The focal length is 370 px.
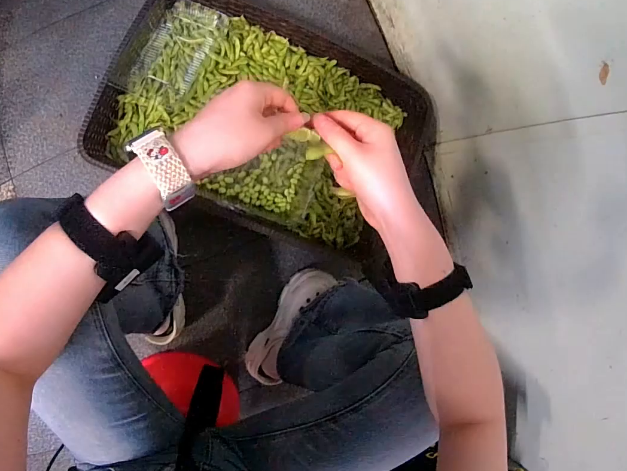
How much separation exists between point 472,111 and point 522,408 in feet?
2.33

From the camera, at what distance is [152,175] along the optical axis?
211 millimetres

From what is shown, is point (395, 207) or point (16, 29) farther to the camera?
point (16, 29)

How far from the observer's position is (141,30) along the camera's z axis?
0.54 meters

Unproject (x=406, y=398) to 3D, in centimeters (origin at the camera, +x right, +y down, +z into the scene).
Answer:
(10.5, 17.4, 36.3)

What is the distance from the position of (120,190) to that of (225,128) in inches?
3.21

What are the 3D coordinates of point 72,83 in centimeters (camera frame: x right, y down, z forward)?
(-48.7, -31.7, 59.0)

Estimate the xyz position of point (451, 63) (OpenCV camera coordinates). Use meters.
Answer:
(0.293, -0.349, 0.662)

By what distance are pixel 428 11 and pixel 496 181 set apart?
379 millimetres

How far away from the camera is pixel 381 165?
0.29 m

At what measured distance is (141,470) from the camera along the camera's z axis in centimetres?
33.7

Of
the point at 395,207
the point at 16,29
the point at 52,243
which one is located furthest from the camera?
the point at 16,29

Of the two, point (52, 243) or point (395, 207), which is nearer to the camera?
point (52, 243)

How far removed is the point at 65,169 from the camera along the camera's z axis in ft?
1.97

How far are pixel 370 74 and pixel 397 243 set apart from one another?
0.56 metres

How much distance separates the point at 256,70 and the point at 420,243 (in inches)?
20.68

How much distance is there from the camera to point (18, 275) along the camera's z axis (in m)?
0.18

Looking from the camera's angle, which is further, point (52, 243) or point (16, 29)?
point (16, 29)

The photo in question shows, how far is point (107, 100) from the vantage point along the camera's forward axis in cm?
54.2

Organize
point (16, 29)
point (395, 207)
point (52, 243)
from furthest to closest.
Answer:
point (16, 29)
point (395, 207)
point (52, 243)

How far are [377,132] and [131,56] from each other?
1.703 feet

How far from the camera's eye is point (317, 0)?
74.8 centimetres

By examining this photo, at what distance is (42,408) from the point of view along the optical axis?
0.891 ft
